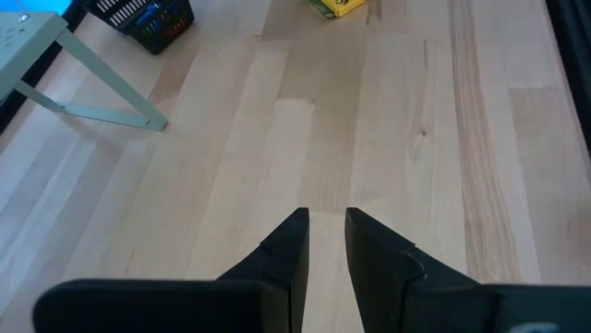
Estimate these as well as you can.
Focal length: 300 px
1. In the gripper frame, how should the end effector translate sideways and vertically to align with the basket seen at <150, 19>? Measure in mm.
It's 216mm left and 110mm up.
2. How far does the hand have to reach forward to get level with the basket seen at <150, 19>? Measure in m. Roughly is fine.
Roughly 0.36m ahead of the tips.
